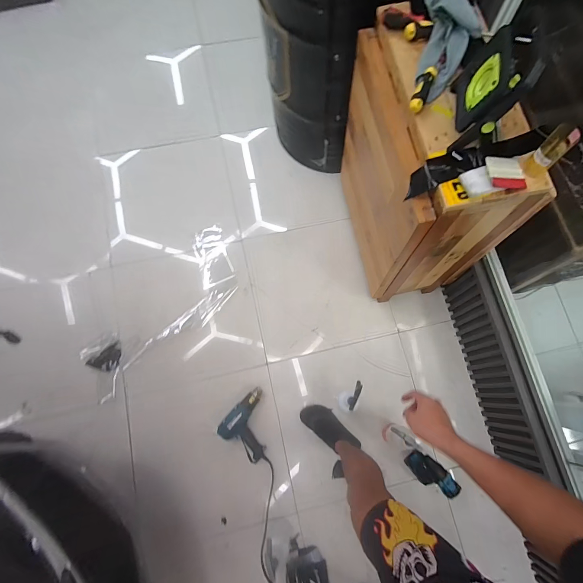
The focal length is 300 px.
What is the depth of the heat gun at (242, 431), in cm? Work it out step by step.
Endpoints: (251, 390), (255, 463)
Real size ≈ 30.6 cm
Size in the image = √((255 - 251)² + (463 - 390)²) = 73 px
Distance = focal length · real size / size in the image = 300 · 30.6 / 73 = 125.8 cm
